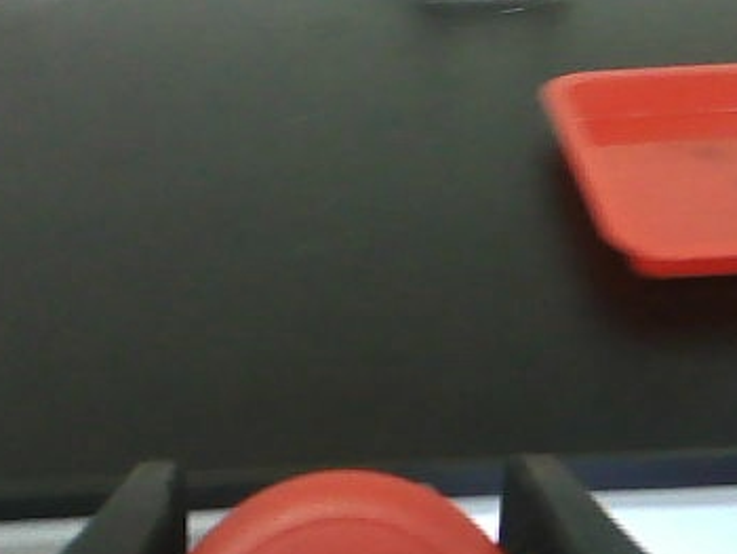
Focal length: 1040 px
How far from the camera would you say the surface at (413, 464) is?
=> roughly 49.8 centimetres
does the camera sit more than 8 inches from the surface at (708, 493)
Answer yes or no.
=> yes
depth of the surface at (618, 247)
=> roughly 59.7 centimetres
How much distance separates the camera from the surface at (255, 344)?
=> roughly 58.1 centimetres
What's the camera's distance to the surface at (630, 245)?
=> roughly 59.4 centimetres
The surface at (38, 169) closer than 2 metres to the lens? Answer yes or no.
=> yes
